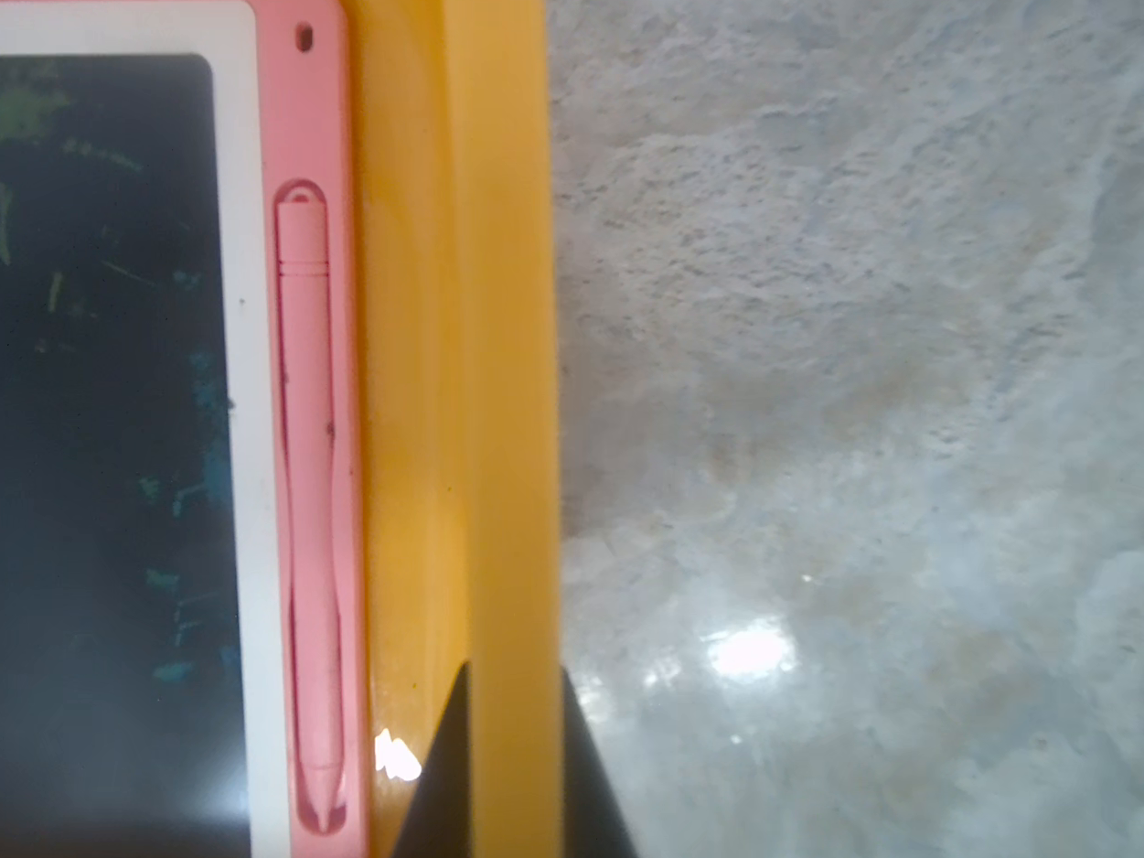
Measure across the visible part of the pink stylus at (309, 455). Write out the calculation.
Real size ≈ 10.8 cm
Edges: (299, 186), (324, 833)
Apparent size = √((324 - 299)² + (833 - 186)²) = 647 px
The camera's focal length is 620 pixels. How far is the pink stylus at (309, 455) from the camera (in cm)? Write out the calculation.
Distance = focal length · real size / apparent size = 620 · 10.8 / 647 = 10.3 cm
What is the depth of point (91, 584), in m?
0.104
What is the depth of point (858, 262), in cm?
11.0
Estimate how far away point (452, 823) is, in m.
0.063
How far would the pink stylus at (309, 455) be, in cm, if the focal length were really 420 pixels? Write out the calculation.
Distance = focal length · real size / apparent size = 420 · 10.8 / 647 = 7.0 cm
